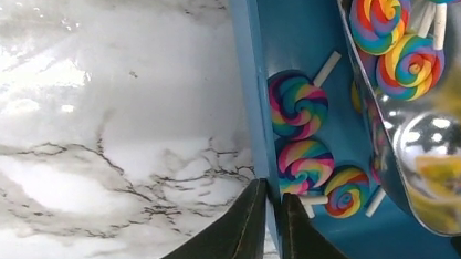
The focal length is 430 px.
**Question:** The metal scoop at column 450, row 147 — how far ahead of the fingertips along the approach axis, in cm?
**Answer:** Roughly 1.9 centimeters.

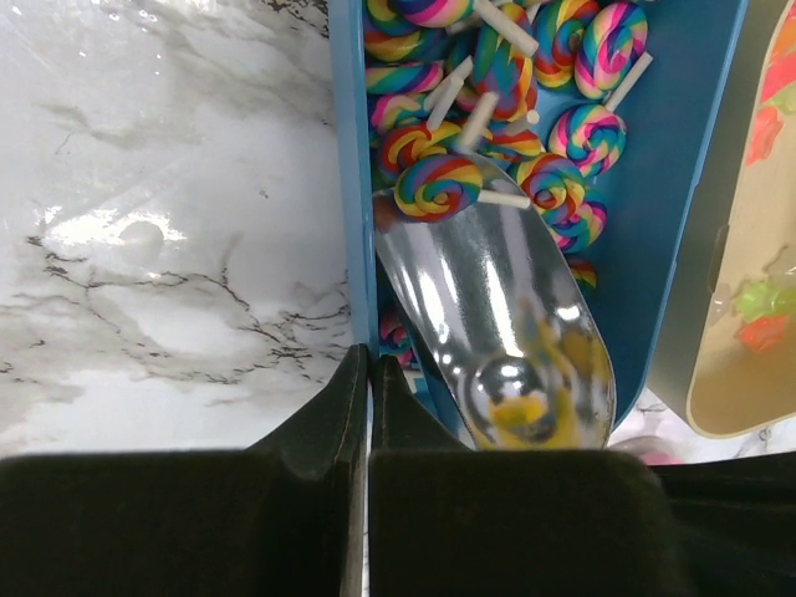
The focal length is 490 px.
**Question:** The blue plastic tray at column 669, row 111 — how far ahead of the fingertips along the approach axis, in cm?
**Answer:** Roughly 5.9 centimeters.

